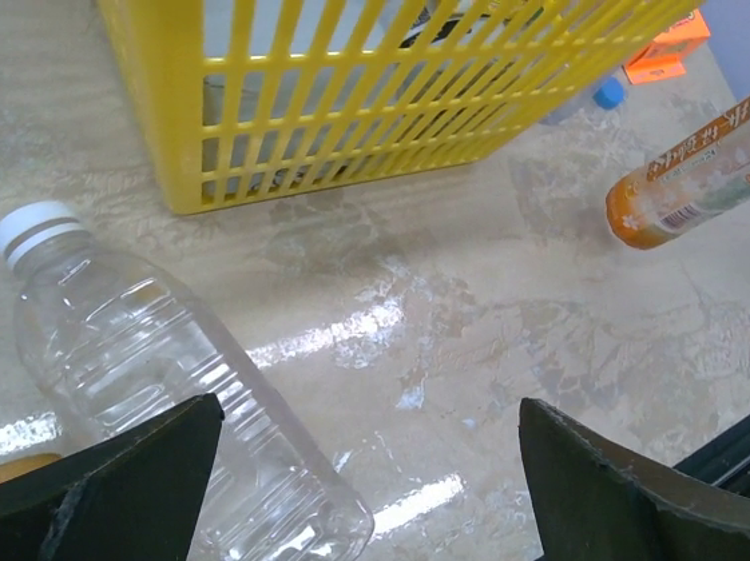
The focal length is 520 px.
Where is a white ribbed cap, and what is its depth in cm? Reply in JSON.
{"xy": [32, 223], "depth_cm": 24.6}
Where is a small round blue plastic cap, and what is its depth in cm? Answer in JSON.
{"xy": [608, 96], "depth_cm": 51.8}
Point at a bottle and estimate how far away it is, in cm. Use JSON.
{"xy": [118, 343], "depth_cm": 23.3}
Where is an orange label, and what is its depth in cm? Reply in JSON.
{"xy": [737, 116], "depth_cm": 33.3}
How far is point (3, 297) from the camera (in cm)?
28.6
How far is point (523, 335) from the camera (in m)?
0.42
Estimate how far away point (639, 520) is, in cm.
8.0
